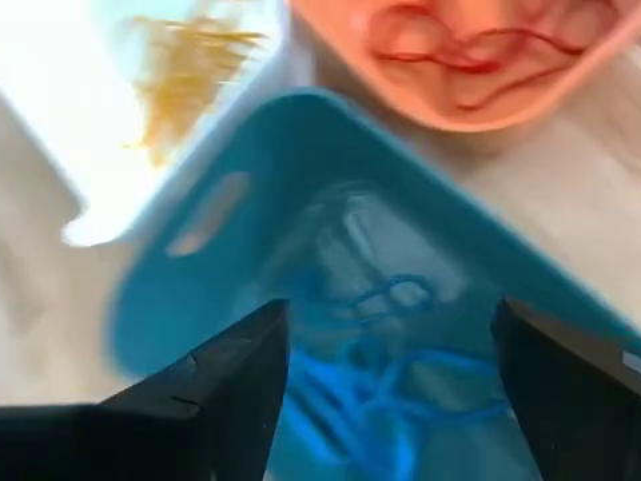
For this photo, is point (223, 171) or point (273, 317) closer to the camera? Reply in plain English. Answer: Point (273, 317), I think.
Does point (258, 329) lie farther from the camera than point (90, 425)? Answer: Yes.
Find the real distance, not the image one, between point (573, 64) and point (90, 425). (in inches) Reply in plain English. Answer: About 9 inches.
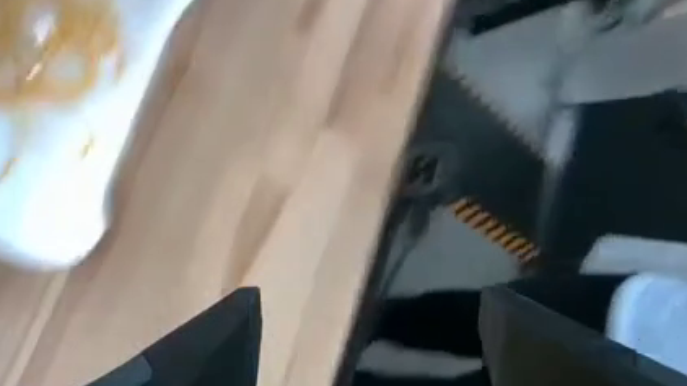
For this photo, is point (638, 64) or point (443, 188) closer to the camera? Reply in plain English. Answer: Point (443, 188), I think.
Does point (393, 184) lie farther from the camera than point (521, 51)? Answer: No.
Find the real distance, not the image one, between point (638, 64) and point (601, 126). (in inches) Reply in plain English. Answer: About 18 inches.
